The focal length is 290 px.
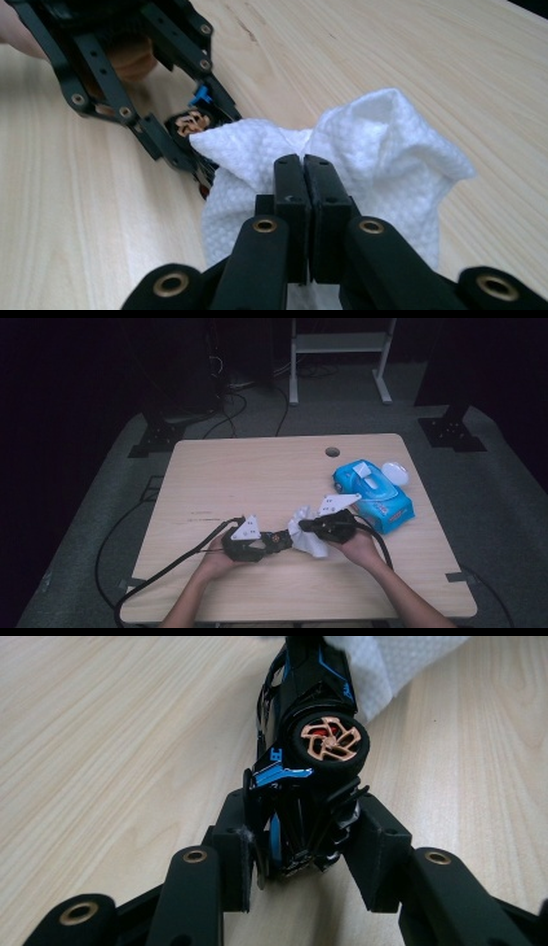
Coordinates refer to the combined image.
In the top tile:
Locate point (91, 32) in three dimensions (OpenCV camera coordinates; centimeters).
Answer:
(-9.8, -6.6, 15.5)

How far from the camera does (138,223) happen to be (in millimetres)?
179

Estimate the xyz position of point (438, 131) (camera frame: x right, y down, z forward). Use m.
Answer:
(0.131, -0.019, 0.232)

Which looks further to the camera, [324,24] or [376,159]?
[324,24]

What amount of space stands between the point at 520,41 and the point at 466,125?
17.2 centimetres

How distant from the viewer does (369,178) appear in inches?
3.61

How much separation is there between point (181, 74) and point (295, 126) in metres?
0.124

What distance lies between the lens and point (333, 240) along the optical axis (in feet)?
0.243

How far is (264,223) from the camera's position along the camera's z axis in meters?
0.070

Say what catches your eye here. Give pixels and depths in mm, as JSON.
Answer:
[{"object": "white textured wet wipe", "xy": [363, 150], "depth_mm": 91}]

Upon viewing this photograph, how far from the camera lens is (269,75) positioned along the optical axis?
0.273 metres

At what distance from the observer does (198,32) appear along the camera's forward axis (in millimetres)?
176

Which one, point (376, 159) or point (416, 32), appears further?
point (416, 32)

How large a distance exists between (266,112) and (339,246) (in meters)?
0.180

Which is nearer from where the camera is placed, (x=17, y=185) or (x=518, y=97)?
(x=17, y=185)

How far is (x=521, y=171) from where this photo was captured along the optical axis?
0.684ft

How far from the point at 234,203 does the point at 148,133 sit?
82 millimetres

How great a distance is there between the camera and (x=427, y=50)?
305mm
